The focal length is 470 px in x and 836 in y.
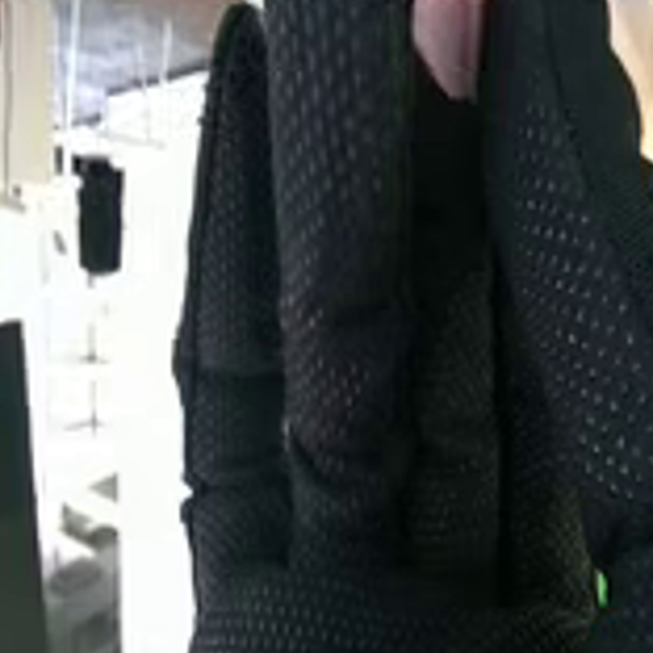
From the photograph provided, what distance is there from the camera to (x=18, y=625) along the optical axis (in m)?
0.734

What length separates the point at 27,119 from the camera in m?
1.998

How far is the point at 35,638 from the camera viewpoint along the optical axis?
0.749 meters

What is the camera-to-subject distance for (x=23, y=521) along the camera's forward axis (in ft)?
2.446

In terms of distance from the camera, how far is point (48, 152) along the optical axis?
2.076m

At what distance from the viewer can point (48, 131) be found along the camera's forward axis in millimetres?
2076

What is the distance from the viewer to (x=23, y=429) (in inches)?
29.85
